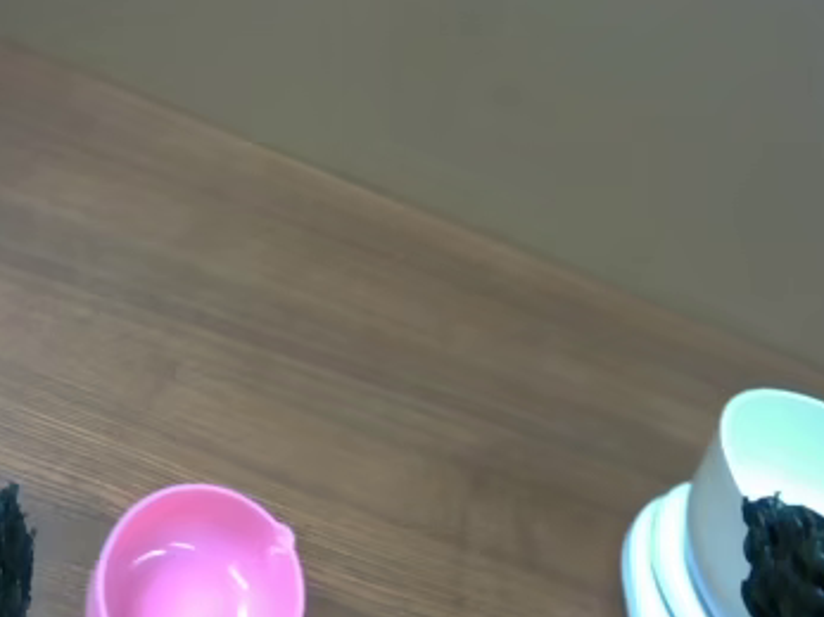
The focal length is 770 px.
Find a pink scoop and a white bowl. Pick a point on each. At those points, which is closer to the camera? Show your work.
Pink scoop: pixel (195, 589), depth ≈ 28.6 cm
White bowl: pixel (796, 452), depth ≈ 39.1 cm
Depths: 28.6 < 39.1
Closer to the camera: pink scoop
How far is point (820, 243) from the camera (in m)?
0.620
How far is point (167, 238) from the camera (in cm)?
47.9
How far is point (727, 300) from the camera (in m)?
0.656
